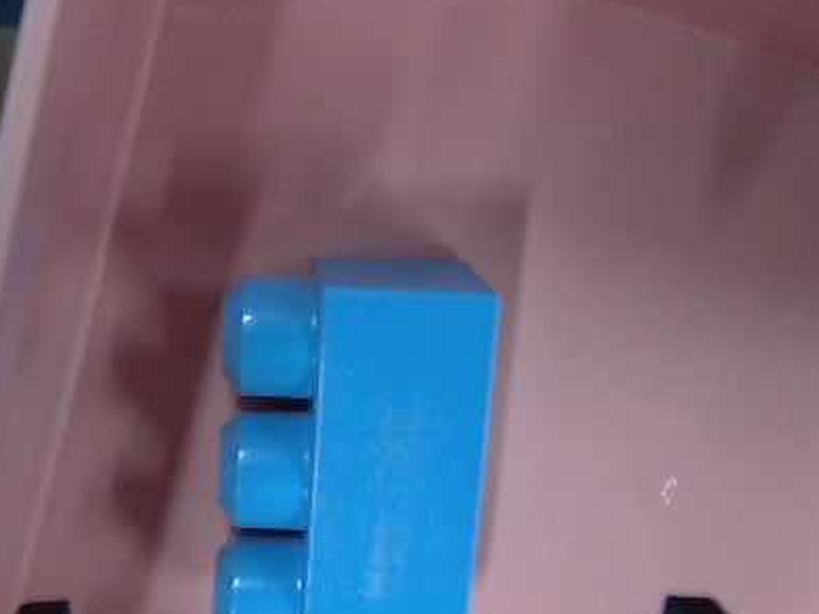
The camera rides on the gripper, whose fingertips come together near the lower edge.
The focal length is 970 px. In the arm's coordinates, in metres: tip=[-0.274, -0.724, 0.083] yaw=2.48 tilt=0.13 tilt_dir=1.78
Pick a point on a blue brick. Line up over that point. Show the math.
Blue brick: at (355, 493)
Where the gripper would land: (331, 478)
Offset right in the image: about 0.005 m
Offset up in the image: about -0.004 m
Image right, in the arm's axes = (cos(yaw), sin(yaw)) = (cos(2.48), sin(2.48)) = (-0.789, 0.614)
Image up, in the arm's axes = (-sin(yaw), cos(yaw)) = (-0.614, -0.789)
Move = offset right * image right + offset up * image up = 0.005 * (-0.789, 0.614) + (-0.004) * (-0.614, -0.789) = (-0.001, 0.006) m
New position = tip + move = (-0.274, -0.724) + (-0.001, 0.006) = (-0.275, -0.718) m
Length of the move = sqrt((-0.001)^2 + 0.006^2) = 0.006 m
Lined up before moving (within 0.02 m)? 0.006 < 0.02, so yes
